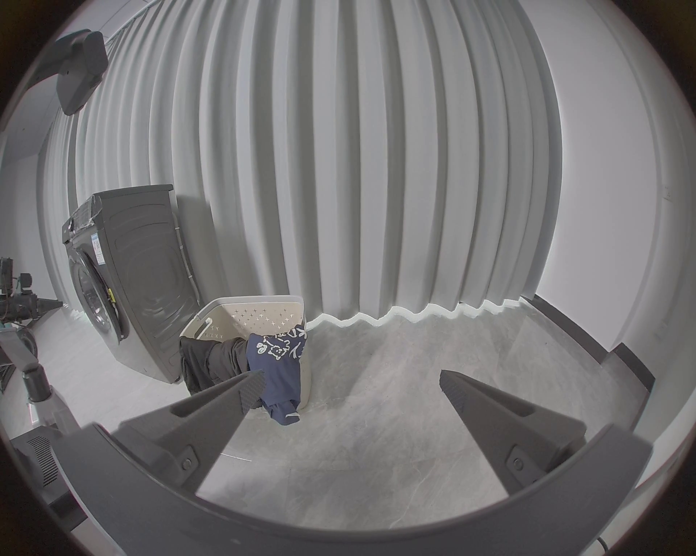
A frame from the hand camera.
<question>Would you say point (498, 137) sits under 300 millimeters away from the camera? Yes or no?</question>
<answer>No.</answer>
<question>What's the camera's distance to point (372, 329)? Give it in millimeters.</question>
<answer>1008 millimeters.</answer>
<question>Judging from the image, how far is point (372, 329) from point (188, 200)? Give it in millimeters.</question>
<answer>1209 millimeters.</answer>
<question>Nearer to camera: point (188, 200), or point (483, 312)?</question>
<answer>Point (188, 200).</answer>
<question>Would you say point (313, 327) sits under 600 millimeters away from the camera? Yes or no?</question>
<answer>No.</answer>
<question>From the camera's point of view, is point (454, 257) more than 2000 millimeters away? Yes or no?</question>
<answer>No.</answer>
